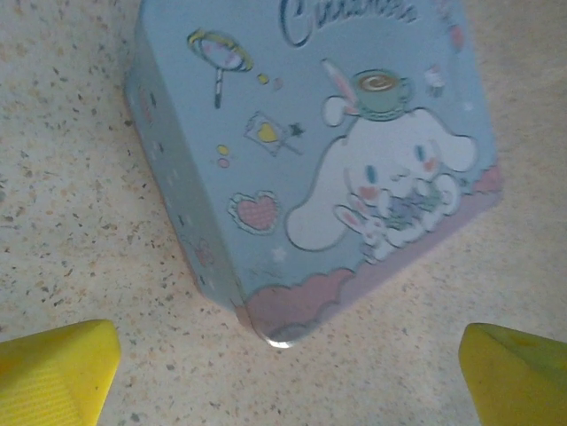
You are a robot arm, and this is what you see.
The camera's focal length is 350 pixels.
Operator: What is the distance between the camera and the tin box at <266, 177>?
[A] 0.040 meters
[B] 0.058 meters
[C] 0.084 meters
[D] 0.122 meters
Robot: D
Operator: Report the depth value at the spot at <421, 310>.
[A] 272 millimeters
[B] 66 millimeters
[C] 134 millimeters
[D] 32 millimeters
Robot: A
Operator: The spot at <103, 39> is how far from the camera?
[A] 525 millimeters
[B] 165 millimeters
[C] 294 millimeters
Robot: B
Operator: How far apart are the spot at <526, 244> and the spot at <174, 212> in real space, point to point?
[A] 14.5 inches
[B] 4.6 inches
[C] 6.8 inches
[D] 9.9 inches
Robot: A
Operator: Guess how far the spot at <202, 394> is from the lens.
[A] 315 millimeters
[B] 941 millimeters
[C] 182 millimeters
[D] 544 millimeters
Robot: C
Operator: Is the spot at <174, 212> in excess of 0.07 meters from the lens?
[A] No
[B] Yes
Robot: B
